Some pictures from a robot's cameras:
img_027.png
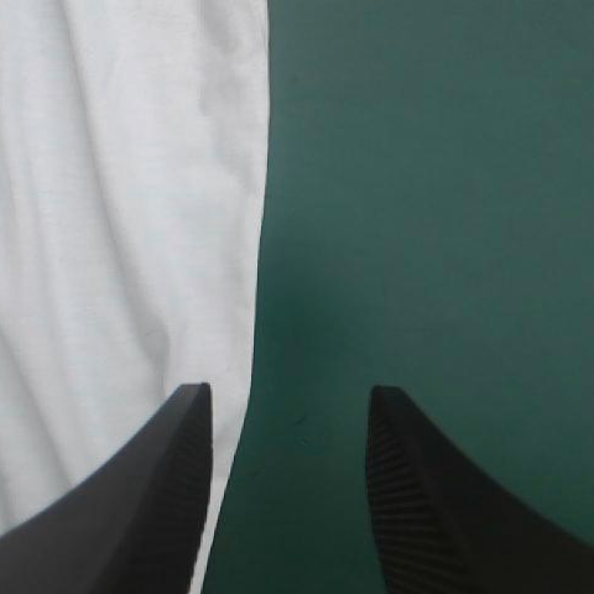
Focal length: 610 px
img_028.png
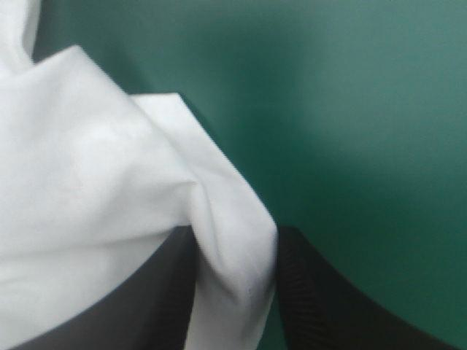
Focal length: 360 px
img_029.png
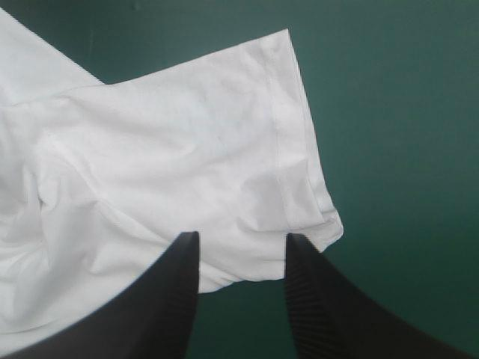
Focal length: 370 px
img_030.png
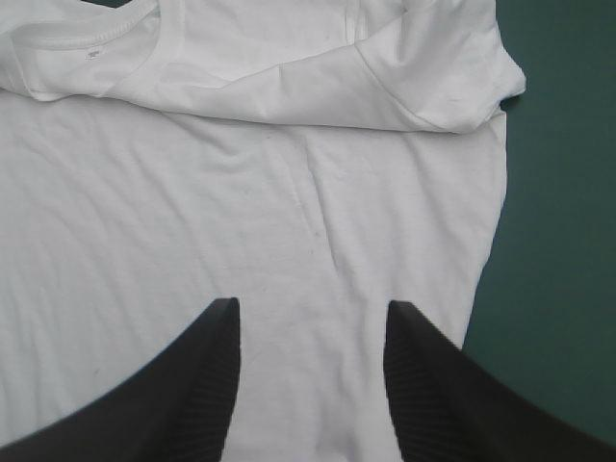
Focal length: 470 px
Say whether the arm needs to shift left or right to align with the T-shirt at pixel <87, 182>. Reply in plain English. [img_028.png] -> I'm going with left.
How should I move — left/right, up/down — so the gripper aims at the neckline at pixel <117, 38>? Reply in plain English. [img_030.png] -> Approximately 186 millimeters left and 63 millimeters up.
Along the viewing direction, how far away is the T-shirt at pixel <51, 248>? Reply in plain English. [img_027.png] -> Estimated at 272 millimeters.
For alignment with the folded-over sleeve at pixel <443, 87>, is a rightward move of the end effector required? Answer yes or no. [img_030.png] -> yes
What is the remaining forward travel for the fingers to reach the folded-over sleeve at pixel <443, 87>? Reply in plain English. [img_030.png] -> About 282 millimeters, forward only.
